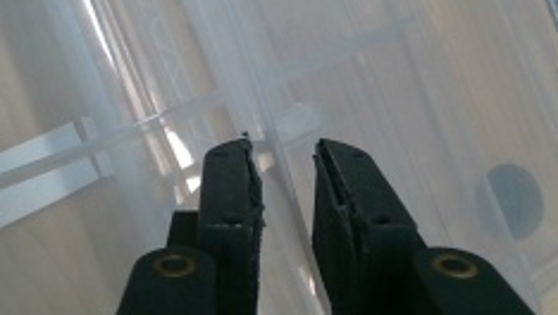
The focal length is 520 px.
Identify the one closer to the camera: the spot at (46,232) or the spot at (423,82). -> The spot at (46,232)
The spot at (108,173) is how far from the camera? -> 247 millimetres
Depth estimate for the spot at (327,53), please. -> 308 millimetres
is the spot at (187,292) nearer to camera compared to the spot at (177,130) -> Yes
